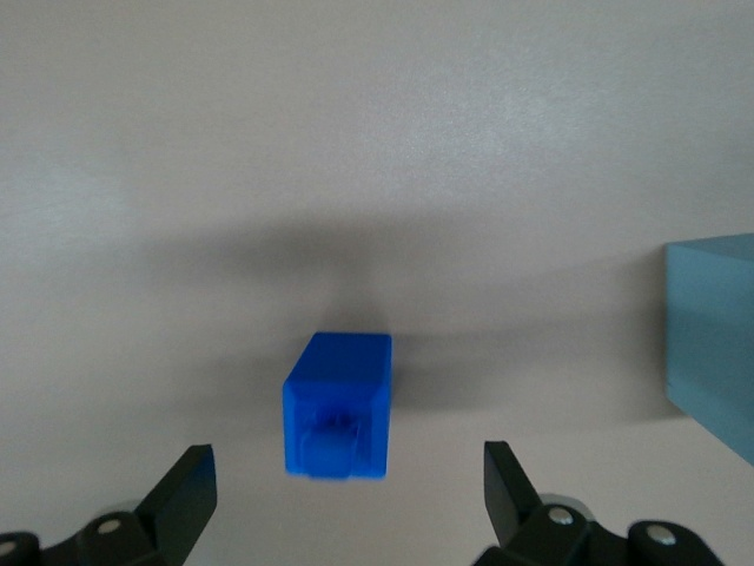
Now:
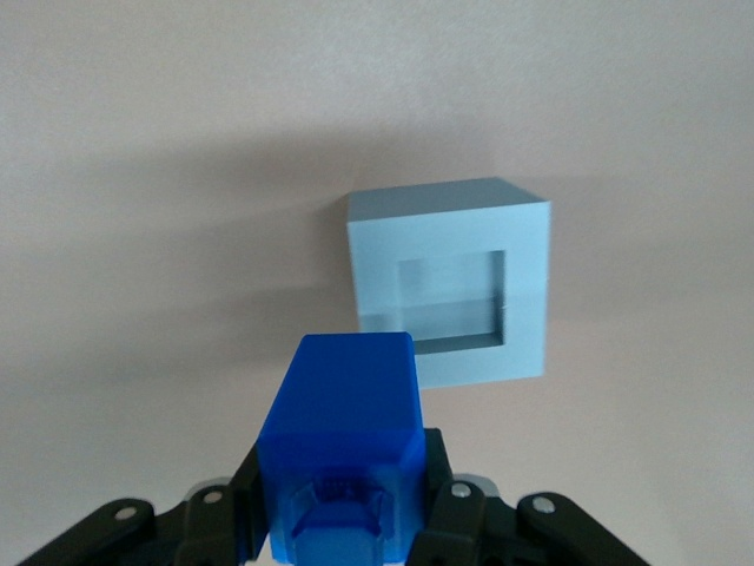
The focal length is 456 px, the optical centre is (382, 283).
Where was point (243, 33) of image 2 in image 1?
[566, 84]
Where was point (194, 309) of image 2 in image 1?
[471, 383]
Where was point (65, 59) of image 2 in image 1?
[379, 118]
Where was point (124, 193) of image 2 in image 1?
[414, 255]
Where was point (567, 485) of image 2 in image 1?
out of view
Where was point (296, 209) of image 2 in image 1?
[600, 269]
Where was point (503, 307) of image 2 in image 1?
out of view
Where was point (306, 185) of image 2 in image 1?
[615, 243]
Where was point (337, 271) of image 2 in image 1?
[638, 340]
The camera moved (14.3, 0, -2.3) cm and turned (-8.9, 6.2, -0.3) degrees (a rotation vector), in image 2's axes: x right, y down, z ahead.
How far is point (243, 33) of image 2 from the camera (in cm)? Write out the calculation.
Match in image 1: (566, 84)
Lens distortion: small
Without the rotation = (566, 84) rotated by (8.9, -6.2, 0.3) degrees = (525, 4)
Shift in x = 525 - 243 = 282 px
Pixels from centre = 525 - 382 = 143 px
Depth = (focal length · move right - pixels from centre · move ahead) / shift = (456 · 14.3 - 143 · (-2.3)) / 282 = (6520.8 - (-328.9)) / 282 = 6849.7 / 282 = 24.3 cm
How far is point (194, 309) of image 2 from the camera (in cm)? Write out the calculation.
Match in image 1: (471, 383)
Lens distortion: small
Without the rotation = (471, 383) rotated by (8.9, -6.2, 0.3) degrees = (419, 310)
Shift in x = 419 - 194 = 225 px
Pixels from centre = 419 - 382 = 37 px
Depth = (focal length · move right - pixels from centre · move ahead) / shift = (456 · 14.3 - 37 · (-2.3)) / 225 = (6520.8 - (-85.1)) / 225 = 6605.9 / 225 = 29.4 cm
